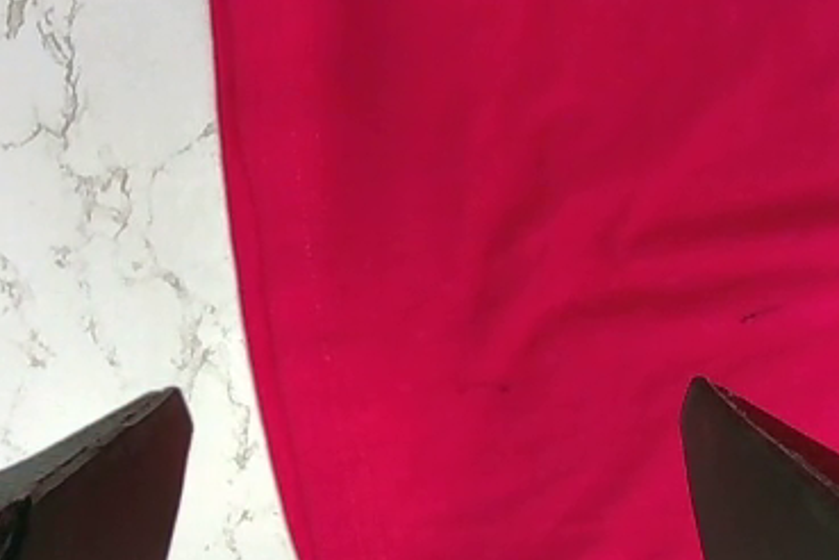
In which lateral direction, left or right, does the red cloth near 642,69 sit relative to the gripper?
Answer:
right
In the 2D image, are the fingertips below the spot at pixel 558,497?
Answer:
no
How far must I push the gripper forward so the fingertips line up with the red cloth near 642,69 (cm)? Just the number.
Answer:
12.9
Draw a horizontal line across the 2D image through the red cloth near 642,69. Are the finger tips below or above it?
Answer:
below
